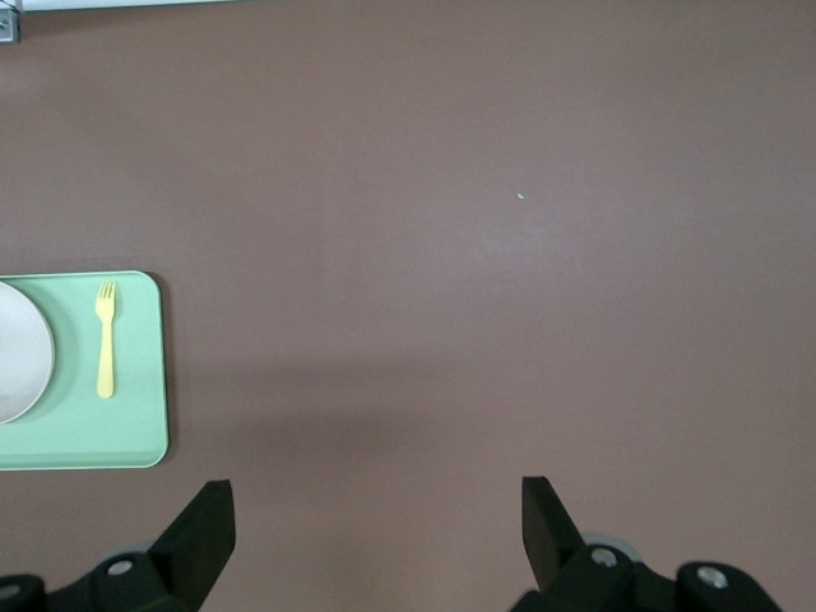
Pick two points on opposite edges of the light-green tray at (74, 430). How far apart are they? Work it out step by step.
Physical span ~ 26.7 cm
Edges: (80, 273), (84, 466)
Apparent span = sqrt((84 - 80)**2 + (466 - 273)**2) = 193 px
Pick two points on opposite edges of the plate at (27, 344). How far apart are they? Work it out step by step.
Physical span ~ 15.5 cm
Edges: (26, 297), (26, 411)
Apparent span = 411 - 297 = 114 px
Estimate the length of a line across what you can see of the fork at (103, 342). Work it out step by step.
Physical span ~ 15.7 cm
Edges: (102, 397), (105, 282)
Apparent span = sqrt((105 - 102)**2 + (397 - 282)**2) = 115 px
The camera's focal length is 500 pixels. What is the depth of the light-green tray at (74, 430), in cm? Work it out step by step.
Depth = focal length * physical span / apparent span = 500 * 26.7 / 193 = 69.2 cm
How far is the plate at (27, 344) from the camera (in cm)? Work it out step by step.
Depth = focal length * physical span / apparent span = 500 * 15.5 / 114 = 68.0 cm
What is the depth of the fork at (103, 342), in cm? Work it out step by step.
Depth = focal length * physical span / apparent span = 500 * 15.7 / 115 = 68.3 cm
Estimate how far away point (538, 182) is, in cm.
62.8
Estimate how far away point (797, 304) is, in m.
0.617
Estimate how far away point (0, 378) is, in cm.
67.0
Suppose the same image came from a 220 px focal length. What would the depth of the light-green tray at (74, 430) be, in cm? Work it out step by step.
Depth = focal length * physical span / apparent span = 220 * 26.7 / 193 = 30.4 cm
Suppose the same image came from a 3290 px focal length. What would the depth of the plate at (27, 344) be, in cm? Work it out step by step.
Depth = focal length * physical span / apparent span = 3290 * 15.5 / 114 = 447.3 cm
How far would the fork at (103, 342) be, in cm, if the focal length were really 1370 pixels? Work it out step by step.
Depth = focal length * physical span / apparent span = 1370 * 15.7 / 115 = 187.0 cm
